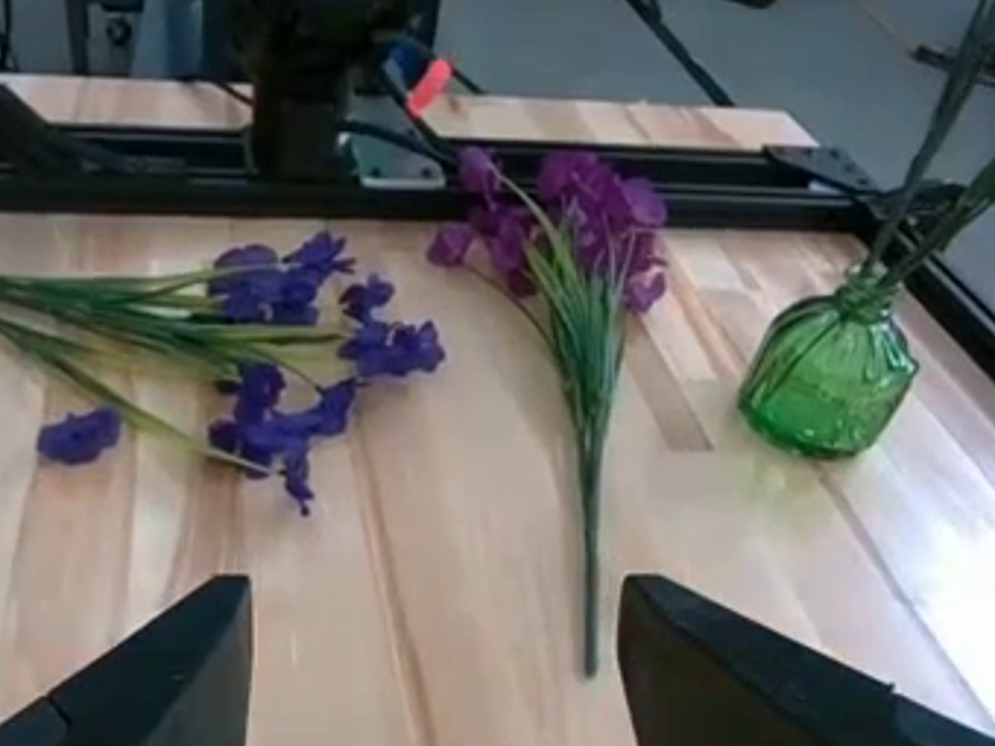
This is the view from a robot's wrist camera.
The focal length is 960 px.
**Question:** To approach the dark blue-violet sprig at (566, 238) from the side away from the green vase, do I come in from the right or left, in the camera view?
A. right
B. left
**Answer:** B

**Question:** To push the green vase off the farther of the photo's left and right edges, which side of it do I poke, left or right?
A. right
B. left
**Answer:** A

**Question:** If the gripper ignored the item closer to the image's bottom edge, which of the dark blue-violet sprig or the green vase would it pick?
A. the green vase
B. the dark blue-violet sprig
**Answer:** B

